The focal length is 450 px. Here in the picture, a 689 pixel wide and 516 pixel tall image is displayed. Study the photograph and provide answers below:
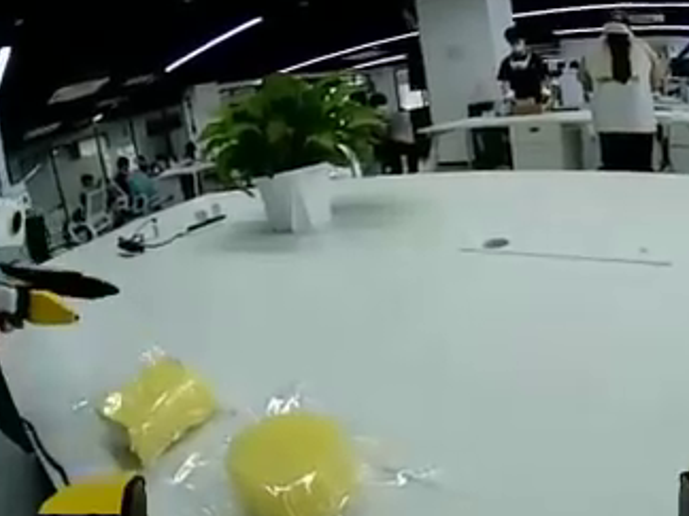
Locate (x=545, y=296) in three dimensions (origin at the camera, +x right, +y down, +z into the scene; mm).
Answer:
(212, 39, 439)

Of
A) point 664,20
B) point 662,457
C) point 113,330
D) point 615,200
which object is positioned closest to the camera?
point 662,457

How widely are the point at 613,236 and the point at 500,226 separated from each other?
190 millimetres

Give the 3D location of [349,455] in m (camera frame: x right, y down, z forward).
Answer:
(0.001, 0.115, 0.245)

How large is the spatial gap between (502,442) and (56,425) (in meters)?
0.445

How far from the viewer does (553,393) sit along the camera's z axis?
29.1 centimetres

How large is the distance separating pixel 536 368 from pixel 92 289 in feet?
1.370

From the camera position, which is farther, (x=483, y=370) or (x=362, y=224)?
(x=362, y=224)

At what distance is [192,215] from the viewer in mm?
1490

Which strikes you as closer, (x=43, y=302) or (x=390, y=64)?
(x=43, y=302)

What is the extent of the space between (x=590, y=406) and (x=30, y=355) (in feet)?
2.559

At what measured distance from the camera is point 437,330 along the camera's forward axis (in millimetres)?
425

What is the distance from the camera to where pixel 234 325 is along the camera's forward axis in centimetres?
54.2

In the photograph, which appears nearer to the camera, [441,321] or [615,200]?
[441,321]

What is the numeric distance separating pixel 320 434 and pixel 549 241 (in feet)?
1.562

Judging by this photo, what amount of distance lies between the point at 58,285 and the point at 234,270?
0.413 metres

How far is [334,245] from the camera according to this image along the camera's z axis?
0.781m

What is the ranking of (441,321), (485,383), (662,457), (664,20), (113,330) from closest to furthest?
(662,457) < (485,383) < (441,321) < (113,330) < (664,20)

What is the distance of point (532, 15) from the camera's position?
514.2 cm

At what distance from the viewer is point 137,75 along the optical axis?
552.2 cm

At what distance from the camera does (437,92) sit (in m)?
5.210

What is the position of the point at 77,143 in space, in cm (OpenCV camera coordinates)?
(-410.9, -176.4, 579.4)

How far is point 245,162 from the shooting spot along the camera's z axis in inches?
34.76
